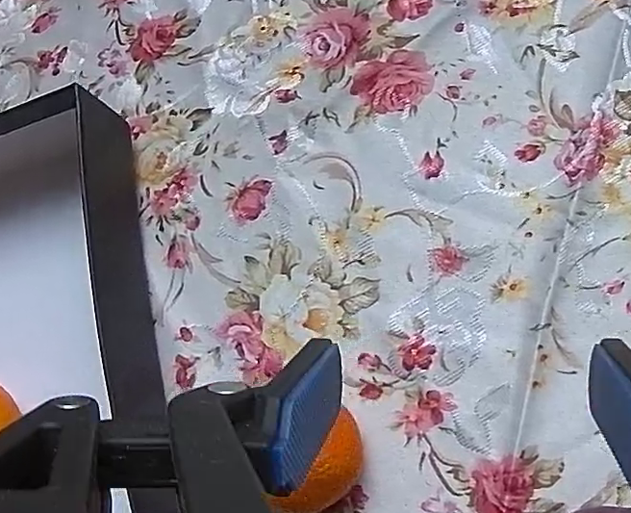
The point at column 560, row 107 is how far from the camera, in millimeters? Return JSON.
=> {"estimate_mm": 232}
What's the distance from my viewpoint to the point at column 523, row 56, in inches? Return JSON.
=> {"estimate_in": 9.4}
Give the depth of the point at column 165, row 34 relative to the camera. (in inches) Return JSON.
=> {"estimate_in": 11.3}
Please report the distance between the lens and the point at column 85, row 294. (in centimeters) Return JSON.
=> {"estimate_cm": 26.6}
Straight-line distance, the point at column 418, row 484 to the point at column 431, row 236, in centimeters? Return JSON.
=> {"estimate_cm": 8.2}
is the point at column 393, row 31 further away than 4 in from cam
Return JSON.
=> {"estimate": true}
